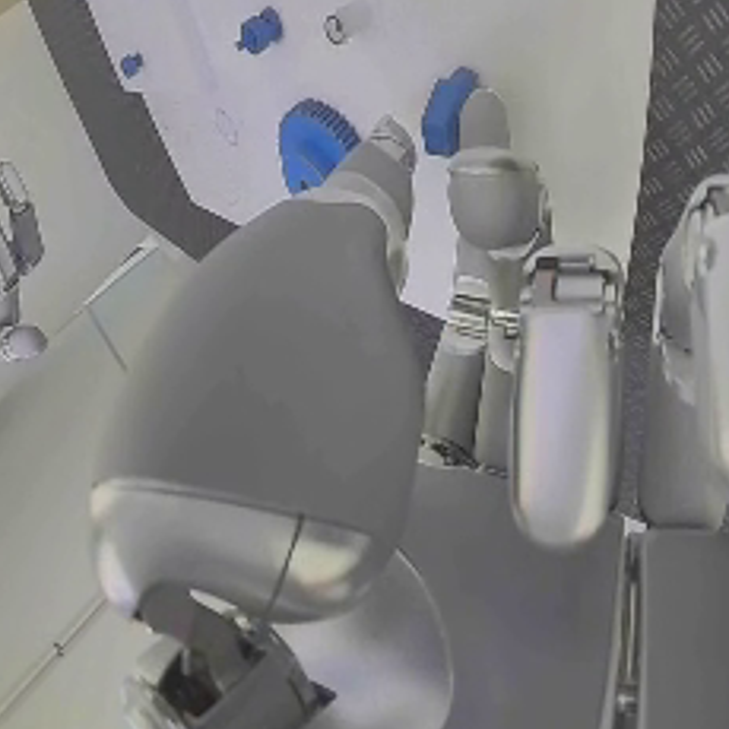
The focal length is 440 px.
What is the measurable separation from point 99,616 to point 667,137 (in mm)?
1328

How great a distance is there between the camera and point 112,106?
1.275ft

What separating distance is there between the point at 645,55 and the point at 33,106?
1.56 meters

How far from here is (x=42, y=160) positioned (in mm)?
1124

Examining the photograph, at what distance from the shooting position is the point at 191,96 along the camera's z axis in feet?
0.82

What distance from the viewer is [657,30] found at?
3.23 inches

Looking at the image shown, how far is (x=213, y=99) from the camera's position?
0.768 ft

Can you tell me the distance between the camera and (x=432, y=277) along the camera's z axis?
210 millimetres

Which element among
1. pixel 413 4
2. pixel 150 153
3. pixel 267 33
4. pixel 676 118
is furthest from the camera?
pixel 150 153

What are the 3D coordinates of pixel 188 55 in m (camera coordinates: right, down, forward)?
(-0.108, -0.139, 0.215)

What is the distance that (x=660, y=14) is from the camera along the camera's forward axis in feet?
0.26

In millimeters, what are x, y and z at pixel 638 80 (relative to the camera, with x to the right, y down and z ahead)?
(76, -58, 91)

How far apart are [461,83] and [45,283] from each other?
5.589 feet

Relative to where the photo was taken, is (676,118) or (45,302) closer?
(676,118)

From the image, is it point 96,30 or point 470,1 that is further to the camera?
point 96,30

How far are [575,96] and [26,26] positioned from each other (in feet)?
5.02

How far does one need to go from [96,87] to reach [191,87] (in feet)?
0.87

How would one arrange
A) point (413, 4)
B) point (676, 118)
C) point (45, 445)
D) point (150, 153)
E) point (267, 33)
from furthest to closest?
point (45, 445) > point (150, 153) > point (267, 33) > point (413, 4) > point (676, 118)

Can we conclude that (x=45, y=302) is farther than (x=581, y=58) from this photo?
Yes

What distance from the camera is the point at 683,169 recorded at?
10.3 centimetres

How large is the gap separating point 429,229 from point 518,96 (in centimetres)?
7.9

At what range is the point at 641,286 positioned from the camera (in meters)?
0.14

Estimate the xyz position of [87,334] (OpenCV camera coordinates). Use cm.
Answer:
(-113.6, -3.9, 159.8)
